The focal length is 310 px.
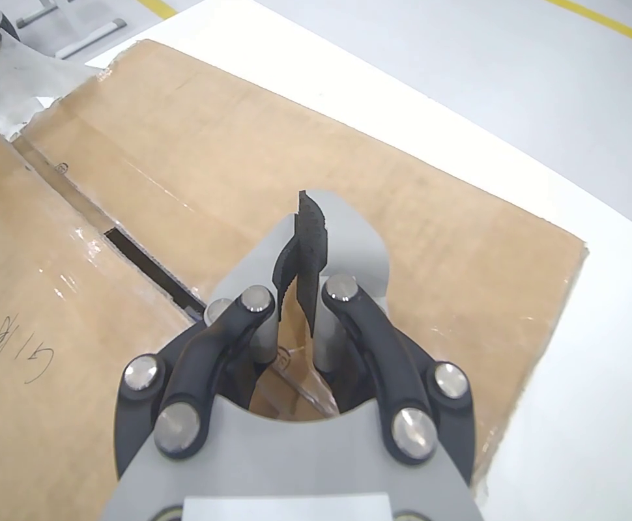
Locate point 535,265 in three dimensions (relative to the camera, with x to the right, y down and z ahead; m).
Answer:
(0.088, 0.003, 0.127)

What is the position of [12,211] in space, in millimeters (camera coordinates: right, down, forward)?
(-158, -24, 147)

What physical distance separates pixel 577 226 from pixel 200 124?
355 millimetres

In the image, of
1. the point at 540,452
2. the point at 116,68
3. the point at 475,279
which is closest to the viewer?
the point at 475,279

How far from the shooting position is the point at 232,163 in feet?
0.500

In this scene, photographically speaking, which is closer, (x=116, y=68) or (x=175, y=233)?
(x=175, y=233)

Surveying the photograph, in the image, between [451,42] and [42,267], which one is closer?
[42,267]

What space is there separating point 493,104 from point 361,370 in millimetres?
1422

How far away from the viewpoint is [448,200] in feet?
0.444

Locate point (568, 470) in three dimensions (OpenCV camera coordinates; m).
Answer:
(0.185, 0.155, 0.237)

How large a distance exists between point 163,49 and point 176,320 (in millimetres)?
201

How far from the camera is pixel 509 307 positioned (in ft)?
0.400

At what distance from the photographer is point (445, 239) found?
129 millimetres

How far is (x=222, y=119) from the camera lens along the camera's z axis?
165 millimetres

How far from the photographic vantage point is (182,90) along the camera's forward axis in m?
0.177

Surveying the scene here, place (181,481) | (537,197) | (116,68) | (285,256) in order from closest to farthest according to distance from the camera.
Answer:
(181,481), (285,256), (116,68), (537,197)

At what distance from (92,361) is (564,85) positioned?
169.7cm

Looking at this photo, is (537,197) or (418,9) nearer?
(537,197)

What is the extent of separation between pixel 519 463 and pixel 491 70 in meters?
1.489

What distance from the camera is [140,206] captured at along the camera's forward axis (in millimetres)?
149

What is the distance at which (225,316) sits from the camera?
80mm

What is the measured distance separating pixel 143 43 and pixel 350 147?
193mm

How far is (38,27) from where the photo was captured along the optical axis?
155.7 cm
